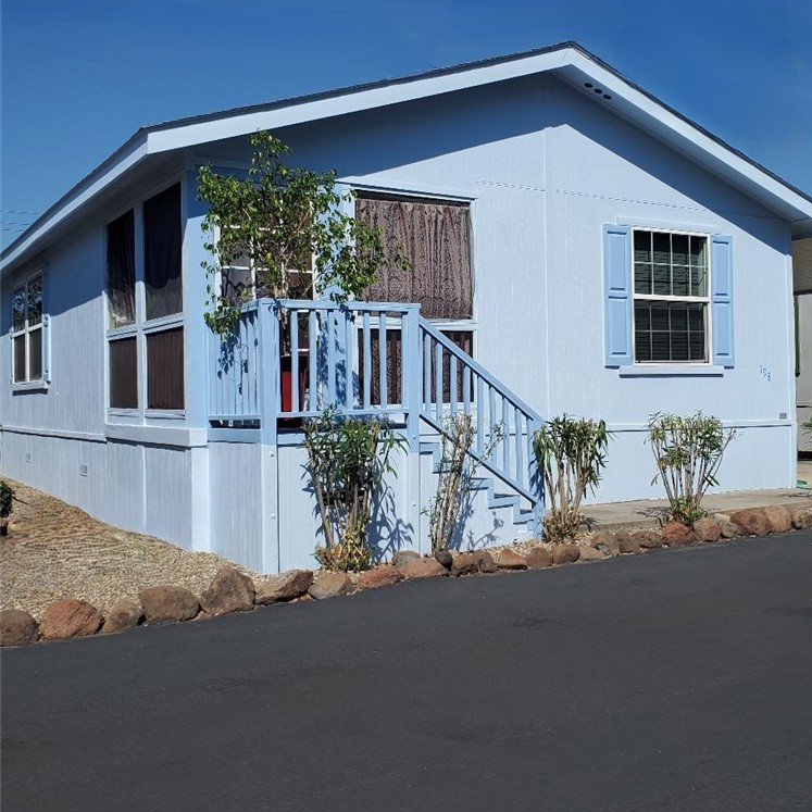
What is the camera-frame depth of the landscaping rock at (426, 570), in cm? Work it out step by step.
Edges: (400, 572), (443, 566)
Physical size across the view ≈ 32.3 cm
Apparent size = √((443 - 400)² + (572 - 566)²) = 43 px
Focal length ≈ 1130 px
Depth = focal length × physical size / apparent size = 1130 × 32.3 / 43 = 848.8 cm
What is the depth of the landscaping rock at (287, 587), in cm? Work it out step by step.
Edges: (255, 594), (313, 580)
Physical size across the view ≈ 40.2 cm
Apparent size = √((313 - 255)² + (594 - 580)²) = 60 px
Depth = focal length × physical size / apparent size = 1130 × 40.2 / 60 = 757.1 cm
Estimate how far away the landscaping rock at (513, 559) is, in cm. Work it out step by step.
Edges: (495, 559), (525, 559)
Physical size across the view ≈ 23.1 cm
Apparent size = 525 - 495 = 30 px
Depth = focal length × physical size / apparent size = 1130 × 23.1 / 30 = 870.1 cm
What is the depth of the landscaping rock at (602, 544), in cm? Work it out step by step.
Edges: (589, 545), (616, 545)
Physical size across the view ≈ 22.3 cm
Apparent size = 616 - 589 = 27 px
Depth = focal length × physical size / apparent size = 1130 × 22.3 / 27 = 933.3 cm
